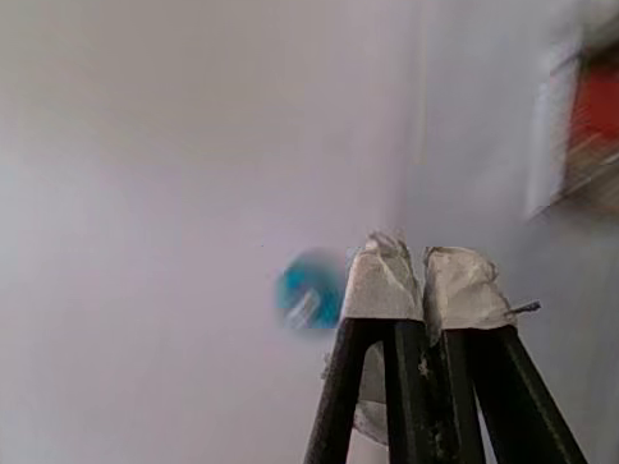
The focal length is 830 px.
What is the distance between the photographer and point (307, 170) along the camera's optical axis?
518 millimetres

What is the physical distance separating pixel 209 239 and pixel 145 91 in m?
0.110

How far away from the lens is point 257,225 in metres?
0.559

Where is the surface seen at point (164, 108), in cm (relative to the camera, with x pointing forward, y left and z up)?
(56.8, 9.8, 8.2)

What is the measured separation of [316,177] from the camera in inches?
20.32

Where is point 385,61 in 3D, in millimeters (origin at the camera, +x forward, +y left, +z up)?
(461, -42, 93)

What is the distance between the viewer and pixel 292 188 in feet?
1.740

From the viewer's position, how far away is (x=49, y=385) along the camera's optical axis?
0.787 m

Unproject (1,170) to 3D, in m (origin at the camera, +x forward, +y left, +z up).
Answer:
(0.700, 0.255, 0.050)

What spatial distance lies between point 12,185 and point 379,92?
36.7cm

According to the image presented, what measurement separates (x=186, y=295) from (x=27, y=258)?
0.184 meters

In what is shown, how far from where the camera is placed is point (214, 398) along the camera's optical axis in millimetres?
650

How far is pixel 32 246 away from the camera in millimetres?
716

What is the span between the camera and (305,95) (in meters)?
0.499

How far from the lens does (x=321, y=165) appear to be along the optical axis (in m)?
0.510
